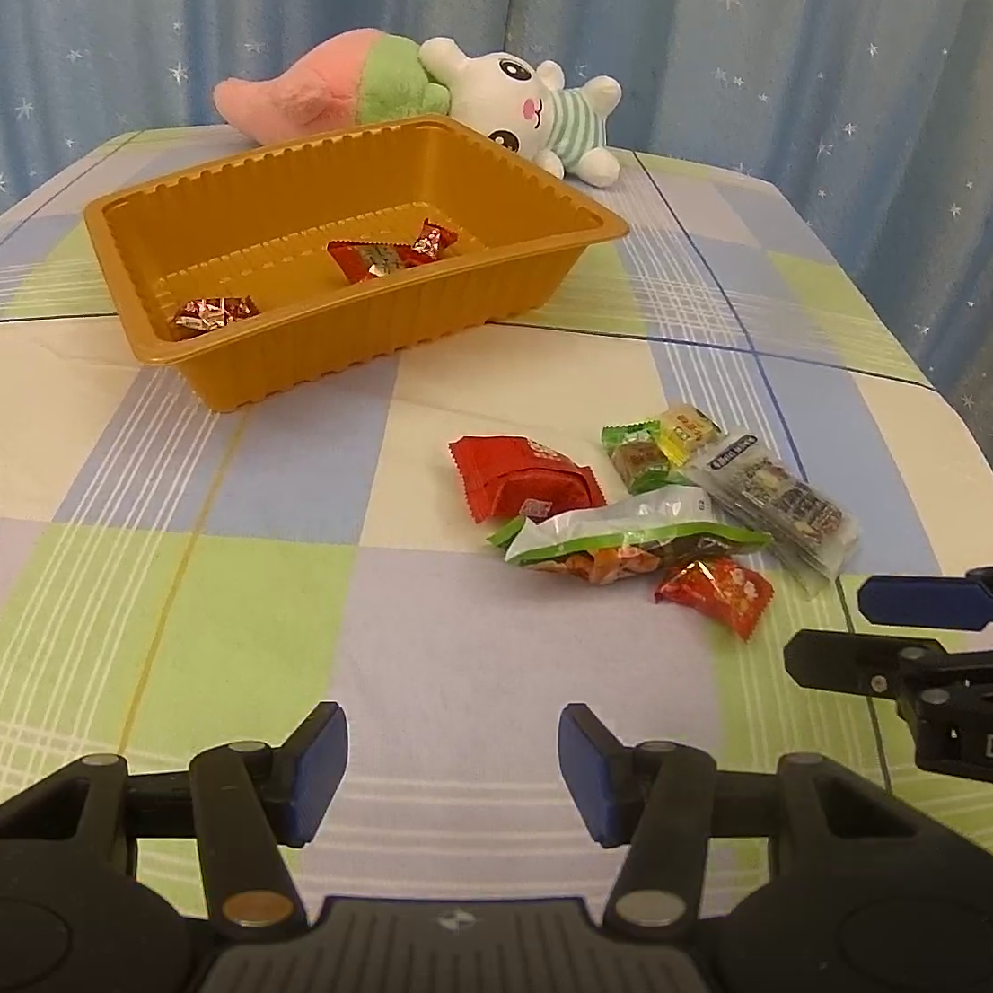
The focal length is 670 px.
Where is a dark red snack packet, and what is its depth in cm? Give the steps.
Location: (719, 587)
Edge pixels: (704, 615), (730, 557)
Apparent size = sqrt((730 - 704)**2 + (615 - 557)**2) = 64 px
Actual size ~ 2.5 cm
Distance = focal length * actual size / apparent size = 670 * 2.5 / 64 = 26.2 cm
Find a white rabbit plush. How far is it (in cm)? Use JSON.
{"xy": [519, 105], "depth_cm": 47.4}
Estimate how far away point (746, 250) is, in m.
0.486
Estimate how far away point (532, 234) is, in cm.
39.2
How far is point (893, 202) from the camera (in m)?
0.705
